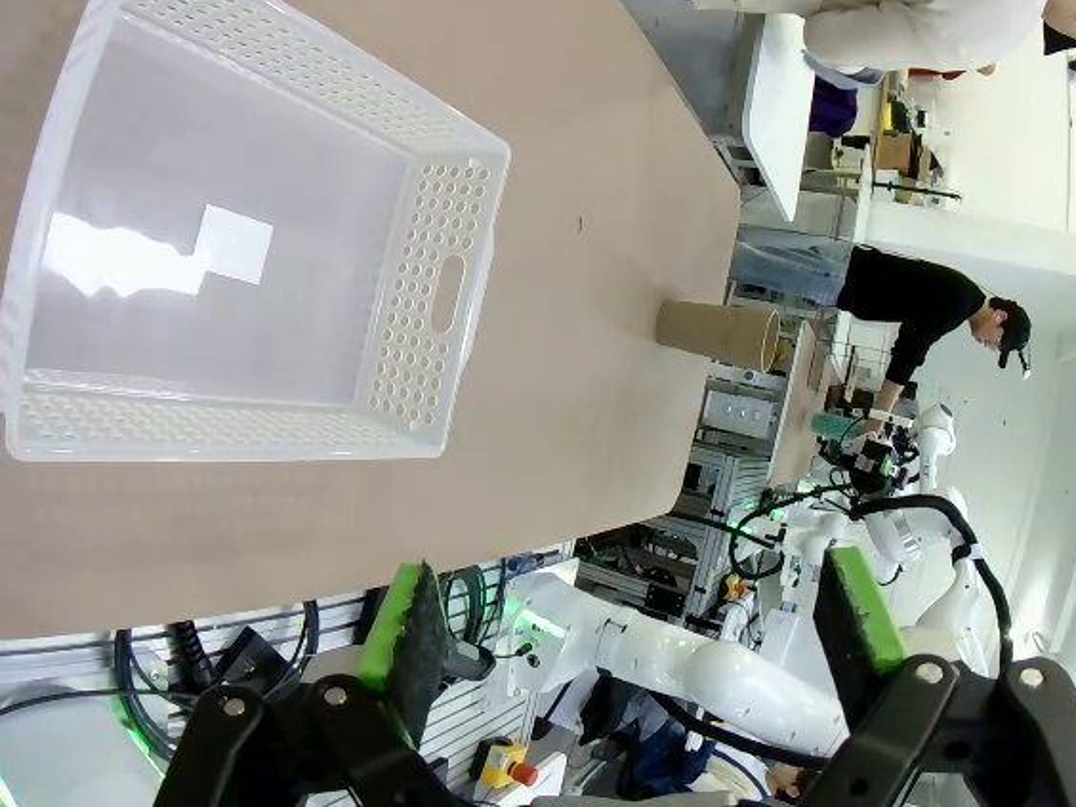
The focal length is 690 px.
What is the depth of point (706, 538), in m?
2.500
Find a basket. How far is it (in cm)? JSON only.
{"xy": [252, 254], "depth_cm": 36.2}
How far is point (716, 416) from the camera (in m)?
3.010
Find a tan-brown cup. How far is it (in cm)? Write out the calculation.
Location: (727, 334)
Edge pixels: (711, 357), (722, 306)
Apparent span = sqrt((722 - 711)^2 + (357 - 306)^2) = 52 px
True span ≈ 7.0 cm
Distance = focal length * true span / apparent span = 690 * 7.0 / 52 = 92.9 cm
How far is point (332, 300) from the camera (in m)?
0.429
